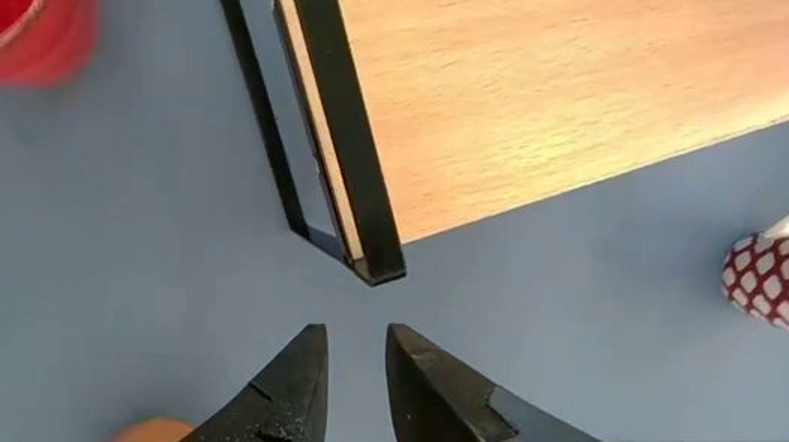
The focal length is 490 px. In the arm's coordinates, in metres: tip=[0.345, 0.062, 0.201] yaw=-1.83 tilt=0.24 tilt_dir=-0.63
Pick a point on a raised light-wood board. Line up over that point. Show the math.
Raised light-wood board: at (549, 104)
Spot straight below the gripper: (312, 256)
Offset right in the image: about 0.073 m
Offset up in the image: about 0.068 m
Image right, in the arm's axes = (cos(yaw), sin(yaw)) = (cos(-1.83), sin(-1.83)) = (-0.256, -0.967)
Image up, in the arm's axes = (-sin(yaw), cos(yaw)) = (0.967, -0.256)
Move = offset right * image right + offset up * image up = 0.073 * (-0.256, -0.967) + 0.068 * (0.967, -0.256) = (0.047, -0.088) m
Goal = tip + move = (0.345, 0.062) + (0.047, -0.088) = (0.392, -0.026) m
Length of the move = sqrt(0.047^2 + (-0.088)^2) = 0.100 m
Lined up before moving (within 0.02 m)? 0.100 >= 0.02, so no
